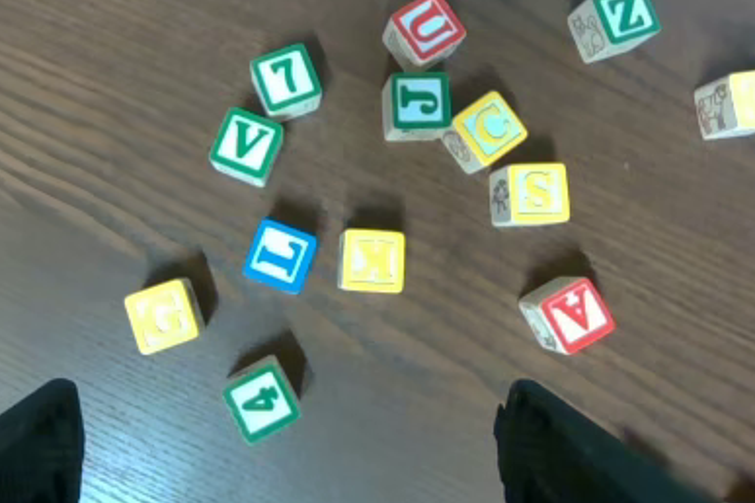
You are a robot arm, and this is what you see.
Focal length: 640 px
**Question:** Which side edge of the image does the pale-yellow-topped cube @ (166, 320) manage to be nearer to than the pale yellow cube @ (529, 201), left or right? Format: JSON
**Answer:** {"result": "left"}

**Question:** Is a rightward move in the image the correct choice for getting from the pale-yellow-topped cube @ (166, 320) to the pale yellow cube @ (529, 201)? Format: JSON
**Answer:** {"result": "yes"}

**Question:** Suppose the image is a map with north at the top. Is the pale yellow cube @ (529, 201) north of the pale-yellow-topped cube @ (166, 320)? Format: JSON
**Answer:** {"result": "yes"}

